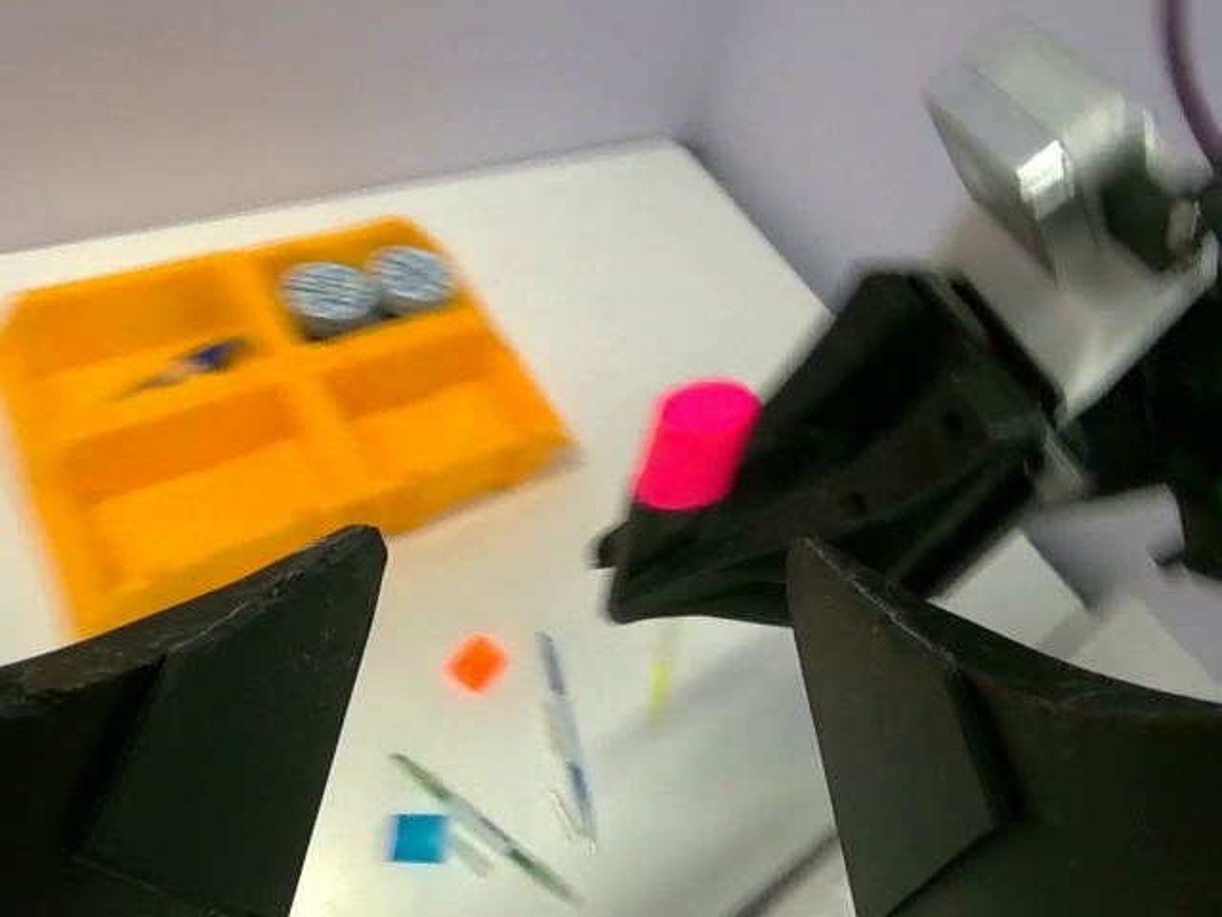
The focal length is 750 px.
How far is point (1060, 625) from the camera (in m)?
0.678
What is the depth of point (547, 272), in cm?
75.1
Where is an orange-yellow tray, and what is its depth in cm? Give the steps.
Location: (176, 488)
Endpoints: (30, 474), (486, 320)
Size in the image = √((486 - 30)² + (474 - 320)²) = 481 px
True size ≈ 32.0 cm
Distance = focal length · true size / size in the image = 750 · 32.0 / 481 = 49.9 cm
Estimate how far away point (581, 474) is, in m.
0.630
